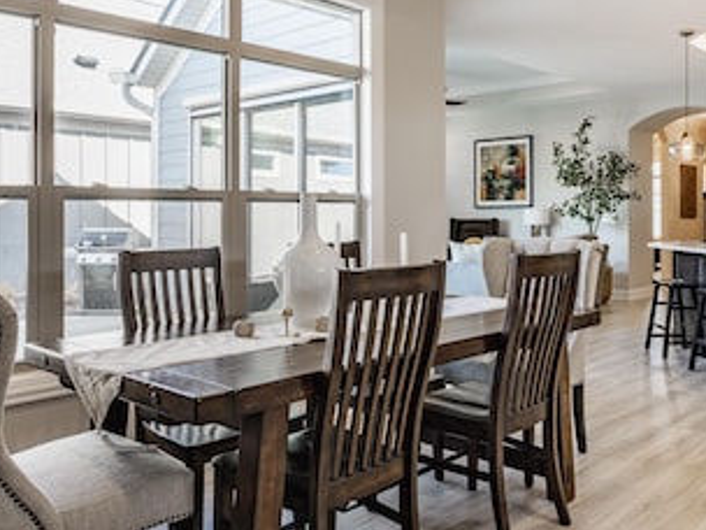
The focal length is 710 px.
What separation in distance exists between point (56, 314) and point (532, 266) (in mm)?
2080

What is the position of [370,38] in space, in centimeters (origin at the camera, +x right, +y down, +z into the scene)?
(12, -143, 441)

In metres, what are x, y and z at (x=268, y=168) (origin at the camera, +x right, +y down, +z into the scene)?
(-0.47, -0.56, 4.09)

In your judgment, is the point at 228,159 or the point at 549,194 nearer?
the point at 228,159

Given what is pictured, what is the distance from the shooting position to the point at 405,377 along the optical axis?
2.15 meters

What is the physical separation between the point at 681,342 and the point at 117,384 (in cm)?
518

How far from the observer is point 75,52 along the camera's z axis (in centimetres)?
328

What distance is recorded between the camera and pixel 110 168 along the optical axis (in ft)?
11.3

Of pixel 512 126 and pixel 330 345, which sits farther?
pixel 512 126

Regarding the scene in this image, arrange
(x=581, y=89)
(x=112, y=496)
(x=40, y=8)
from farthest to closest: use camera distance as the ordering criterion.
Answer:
(x=581, y=89) > (x=40, y=8) > (x=112, y=496)

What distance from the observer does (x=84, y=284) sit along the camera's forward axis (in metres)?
3.37

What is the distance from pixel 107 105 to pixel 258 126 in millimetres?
871

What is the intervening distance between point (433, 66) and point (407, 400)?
3.19m

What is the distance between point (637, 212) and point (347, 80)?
6.36m

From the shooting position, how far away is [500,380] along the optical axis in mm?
2524

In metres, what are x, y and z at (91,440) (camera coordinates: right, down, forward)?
(-0.76, 0.51, 2.24)

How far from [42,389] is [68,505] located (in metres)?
1.47

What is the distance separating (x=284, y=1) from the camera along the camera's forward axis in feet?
13.4

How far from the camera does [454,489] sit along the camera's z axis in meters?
3.22

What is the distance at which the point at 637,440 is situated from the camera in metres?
3.80

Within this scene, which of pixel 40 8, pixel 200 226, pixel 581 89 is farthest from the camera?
pixel 581 89

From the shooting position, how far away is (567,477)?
3.00 metres

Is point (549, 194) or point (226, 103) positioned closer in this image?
point (226, 103)
